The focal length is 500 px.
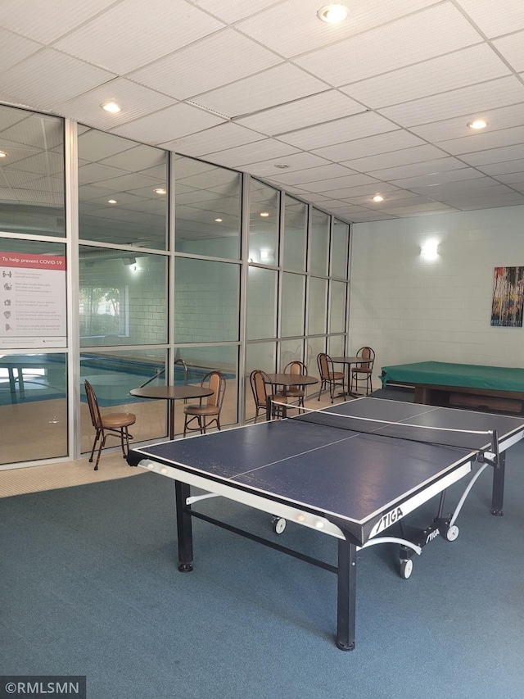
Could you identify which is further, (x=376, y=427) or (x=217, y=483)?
(x=376, y=427)

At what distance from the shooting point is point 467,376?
21.4 ft

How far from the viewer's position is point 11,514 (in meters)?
3.57

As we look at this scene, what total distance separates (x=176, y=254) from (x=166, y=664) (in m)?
4.26

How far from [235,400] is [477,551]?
3966mm

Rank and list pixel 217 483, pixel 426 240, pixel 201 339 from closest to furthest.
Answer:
pixel 217 483 → pixel 201 339 → pixel 426 240

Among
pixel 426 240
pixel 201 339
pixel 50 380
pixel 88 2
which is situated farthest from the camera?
pixel 426 240

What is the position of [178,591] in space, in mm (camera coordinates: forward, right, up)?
(2625, -436, -1267)

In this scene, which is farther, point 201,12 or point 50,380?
point 50,380

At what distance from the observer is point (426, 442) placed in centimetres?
288

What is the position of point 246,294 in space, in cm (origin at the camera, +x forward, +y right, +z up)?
(650, -21, 71)

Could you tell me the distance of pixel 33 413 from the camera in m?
4.88

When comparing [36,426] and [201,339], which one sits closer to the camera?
[36,426]

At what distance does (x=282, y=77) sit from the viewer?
3.66m

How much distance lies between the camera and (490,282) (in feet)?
26.7

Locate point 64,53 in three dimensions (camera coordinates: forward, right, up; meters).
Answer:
(3.33, -1.31, 1.96)

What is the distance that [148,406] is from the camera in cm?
607

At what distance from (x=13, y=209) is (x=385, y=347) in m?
6.79

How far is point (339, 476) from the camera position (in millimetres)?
2324

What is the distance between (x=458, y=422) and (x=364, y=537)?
212 cm

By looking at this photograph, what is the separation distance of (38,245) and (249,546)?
3250 mm

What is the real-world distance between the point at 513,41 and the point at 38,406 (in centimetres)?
480

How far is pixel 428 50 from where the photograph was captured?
3.25 meters
